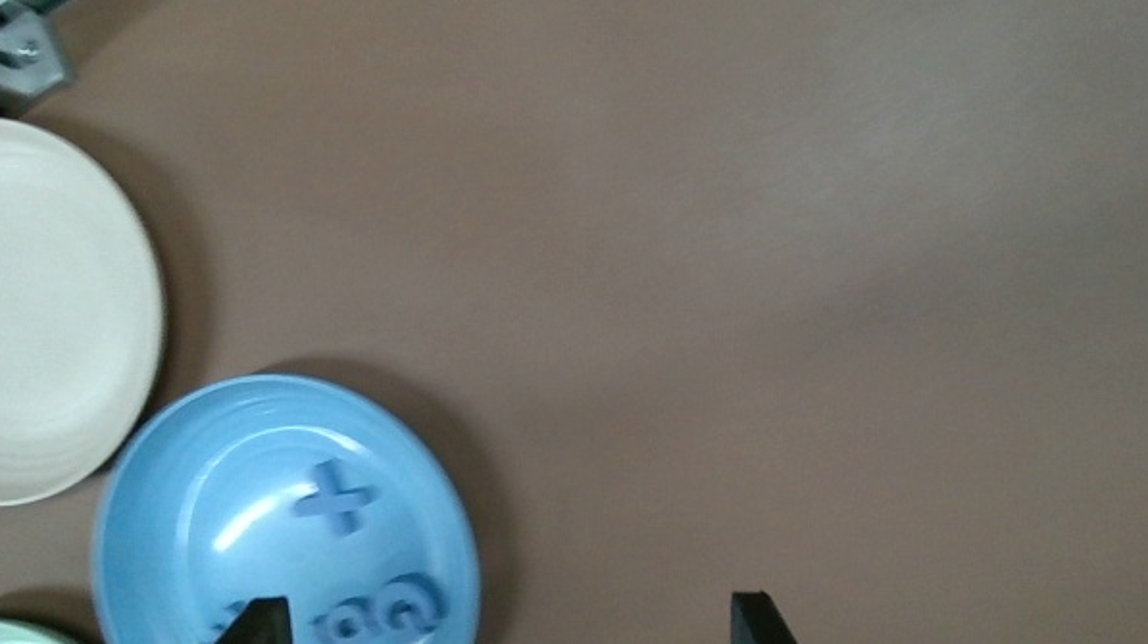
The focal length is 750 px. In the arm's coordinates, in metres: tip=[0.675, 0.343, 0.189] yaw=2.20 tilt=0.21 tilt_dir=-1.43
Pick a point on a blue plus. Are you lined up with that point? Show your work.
Blue plus: at (337, 500)
Where the gripper would land: (608, 449)
Gap right in the image ≈ -0.133 m
Gap up in the image ≈ -0.027 m
Image right, in the arm's axes = (cos(yaw), sin(yaw)) = (cos(2.20), sin(2.20)) = (-0.589, 0.808)
Image up, in the arm's axes = (-sin(yaw), cos(yaw)) = (-0.808, -0.589)
Move = gap right × image right + gap up × image up = -0.133 × (-0.589, 0.808) + (-0.027) × (-0.808, -0.589) = (0.100, -0.092) m
Goal = tip + move = (0.675, 0.343) + (0.100, -0.092) = (0.775, 0.251) m
Length of the move = √(0.100² + (-0.092)²) = 0.136 m
Lined up (within 0.02 m)? 0.136 ≥ 0.02, so no
